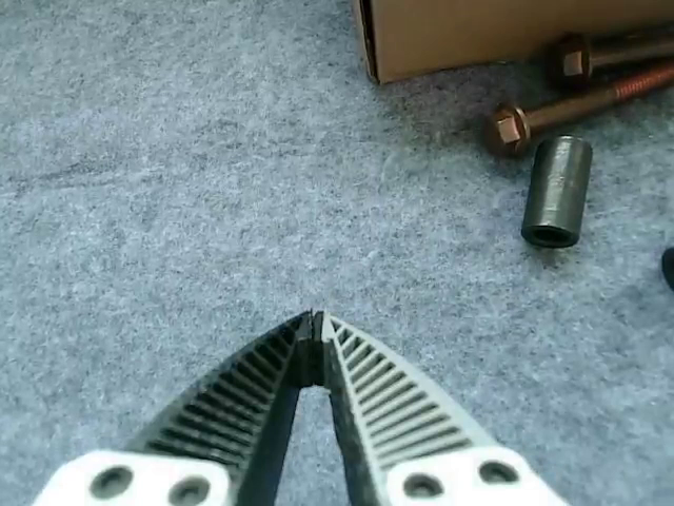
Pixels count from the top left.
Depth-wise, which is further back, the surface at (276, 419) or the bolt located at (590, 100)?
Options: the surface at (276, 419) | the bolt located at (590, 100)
the bolt located at (590, 100)
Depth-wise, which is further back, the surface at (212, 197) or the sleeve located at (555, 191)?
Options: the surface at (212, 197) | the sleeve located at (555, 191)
the surface at (212, 197)
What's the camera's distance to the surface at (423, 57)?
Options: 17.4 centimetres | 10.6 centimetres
17.4 centimetres
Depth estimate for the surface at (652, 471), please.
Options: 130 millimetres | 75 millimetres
130 millimetres
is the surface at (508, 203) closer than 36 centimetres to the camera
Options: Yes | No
Yes
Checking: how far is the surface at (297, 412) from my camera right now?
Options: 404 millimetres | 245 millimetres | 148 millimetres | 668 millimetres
148 millimetres
